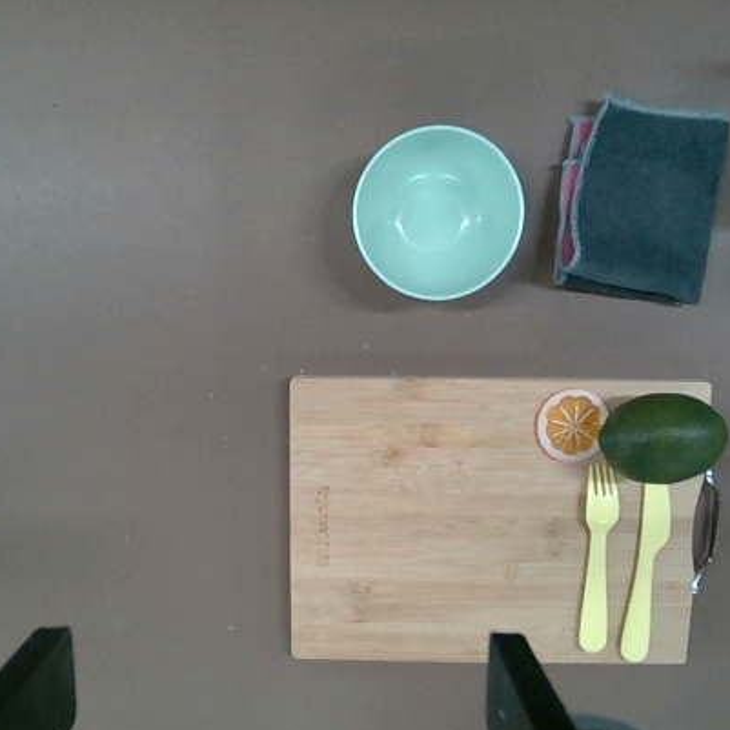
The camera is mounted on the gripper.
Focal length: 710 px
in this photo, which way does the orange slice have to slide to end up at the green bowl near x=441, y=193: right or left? left
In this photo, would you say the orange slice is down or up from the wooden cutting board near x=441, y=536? up
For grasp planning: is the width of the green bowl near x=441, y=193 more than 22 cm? no
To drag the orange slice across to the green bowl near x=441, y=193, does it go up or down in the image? up
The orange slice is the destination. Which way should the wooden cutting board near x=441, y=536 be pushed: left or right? right
